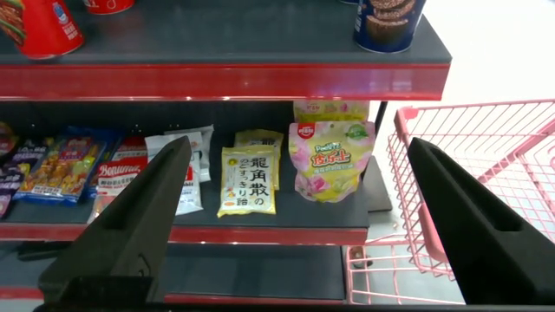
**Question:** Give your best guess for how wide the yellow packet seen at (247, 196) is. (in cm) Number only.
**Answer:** 12.0

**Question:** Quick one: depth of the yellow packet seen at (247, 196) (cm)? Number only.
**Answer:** 67.0

